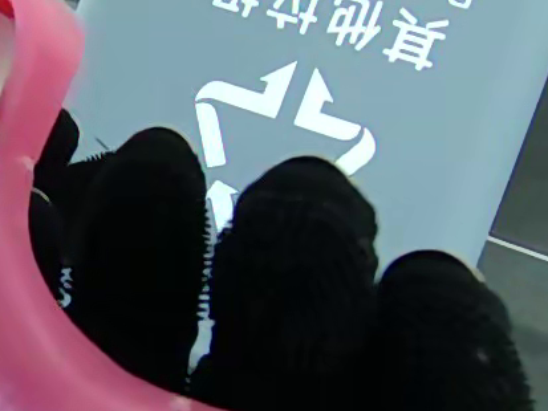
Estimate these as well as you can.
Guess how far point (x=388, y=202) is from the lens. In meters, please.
Roughly 0.340 meters
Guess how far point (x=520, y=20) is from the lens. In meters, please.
Roughly 0.342 meters
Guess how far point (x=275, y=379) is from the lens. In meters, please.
Roughly 0.114 meters
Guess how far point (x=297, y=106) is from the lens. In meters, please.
Roughly 0.331 meters
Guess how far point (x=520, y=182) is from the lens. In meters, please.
Roughly 0.493 meters
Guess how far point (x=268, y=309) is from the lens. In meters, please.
Roughly 0.115 meters
